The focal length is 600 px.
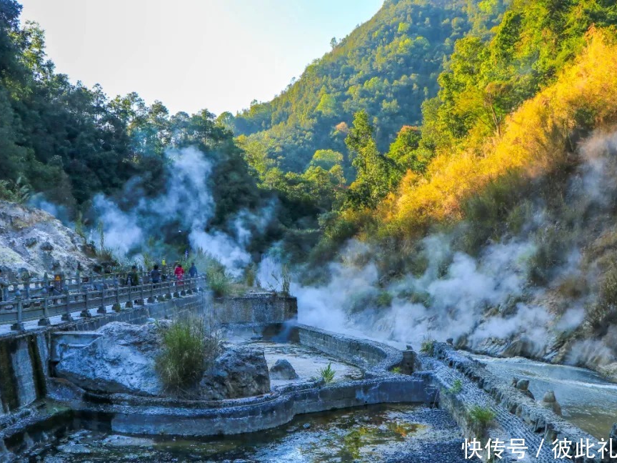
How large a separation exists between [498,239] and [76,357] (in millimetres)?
16195

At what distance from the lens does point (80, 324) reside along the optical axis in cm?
1302

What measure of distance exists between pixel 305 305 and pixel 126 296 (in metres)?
16.4

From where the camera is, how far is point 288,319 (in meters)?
27.9

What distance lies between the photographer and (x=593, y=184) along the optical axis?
771 inches

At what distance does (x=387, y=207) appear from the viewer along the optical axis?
35267 mm

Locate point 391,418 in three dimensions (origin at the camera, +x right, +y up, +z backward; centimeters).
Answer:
(156, -351, -1122)

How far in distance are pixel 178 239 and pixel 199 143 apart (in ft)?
30.2

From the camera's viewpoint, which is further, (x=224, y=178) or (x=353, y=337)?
(x=224, y=178)

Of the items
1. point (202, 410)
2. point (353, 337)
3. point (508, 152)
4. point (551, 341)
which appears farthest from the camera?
point (508, 152)

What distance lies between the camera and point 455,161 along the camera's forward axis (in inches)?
1169

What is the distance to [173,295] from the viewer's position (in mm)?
22872

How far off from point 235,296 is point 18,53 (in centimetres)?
1783

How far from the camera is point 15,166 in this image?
90.7 feet

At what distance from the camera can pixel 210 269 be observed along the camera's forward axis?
30748 mm

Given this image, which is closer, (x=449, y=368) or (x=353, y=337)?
(x=449, y=368)

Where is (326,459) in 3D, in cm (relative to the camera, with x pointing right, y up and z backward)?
(27, -337, -885)

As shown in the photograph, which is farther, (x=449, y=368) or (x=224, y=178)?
(x=224, y=178)

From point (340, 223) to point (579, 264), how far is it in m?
21.2

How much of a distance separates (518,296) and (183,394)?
12.3m

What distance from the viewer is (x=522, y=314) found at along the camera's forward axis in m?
18.1

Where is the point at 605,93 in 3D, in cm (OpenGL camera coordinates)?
(1047, 485, -2112)

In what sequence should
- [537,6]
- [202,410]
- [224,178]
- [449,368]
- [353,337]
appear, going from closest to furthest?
[202,410], [449,368], [353,337], [537,6], [224,178]
